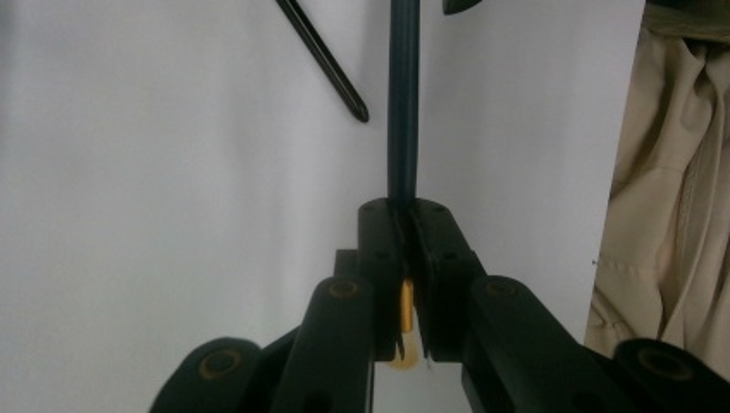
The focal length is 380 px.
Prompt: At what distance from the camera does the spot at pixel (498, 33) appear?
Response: Around 0.176 m.

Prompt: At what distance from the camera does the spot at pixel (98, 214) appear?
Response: Around 0.152 m.

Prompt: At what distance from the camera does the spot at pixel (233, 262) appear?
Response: Around 0.162 m.

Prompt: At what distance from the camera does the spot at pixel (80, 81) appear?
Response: Around 0.148 m.

